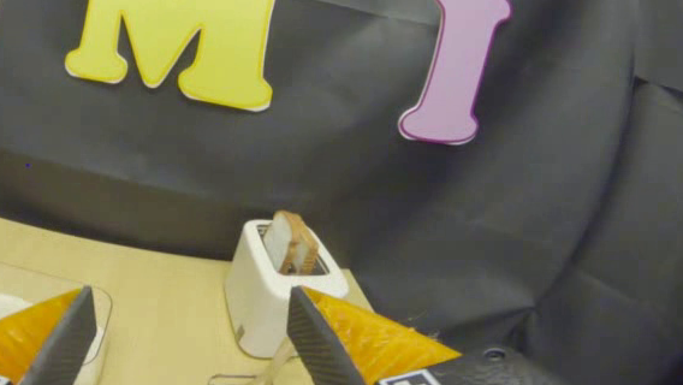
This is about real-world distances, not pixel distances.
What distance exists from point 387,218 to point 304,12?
0.418 m

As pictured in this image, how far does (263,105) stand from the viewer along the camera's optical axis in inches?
22.68

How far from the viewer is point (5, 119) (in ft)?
1.636

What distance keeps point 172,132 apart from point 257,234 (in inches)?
9.07

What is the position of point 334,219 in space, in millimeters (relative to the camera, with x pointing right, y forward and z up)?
(-10, 698, -52)

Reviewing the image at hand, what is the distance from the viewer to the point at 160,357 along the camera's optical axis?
1.495 ft

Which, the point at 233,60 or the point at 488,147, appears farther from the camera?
the point at 488,147

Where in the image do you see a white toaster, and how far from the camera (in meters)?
(274, 284), 0.467 meters

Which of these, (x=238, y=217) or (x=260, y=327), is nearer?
(x=260, y=327)

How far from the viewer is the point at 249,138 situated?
23.36 inches

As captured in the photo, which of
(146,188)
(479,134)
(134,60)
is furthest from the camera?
(479,134)

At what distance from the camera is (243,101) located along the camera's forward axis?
0.569 metres

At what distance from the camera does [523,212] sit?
0.735 metres

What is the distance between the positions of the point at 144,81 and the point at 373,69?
0.357m

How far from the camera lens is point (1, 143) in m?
0.511

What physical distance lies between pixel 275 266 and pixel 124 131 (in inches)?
13.48

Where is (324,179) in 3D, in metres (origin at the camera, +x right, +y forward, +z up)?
(-0.028, 0.646, 0.024)

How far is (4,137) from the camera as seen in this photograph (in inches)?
20.02
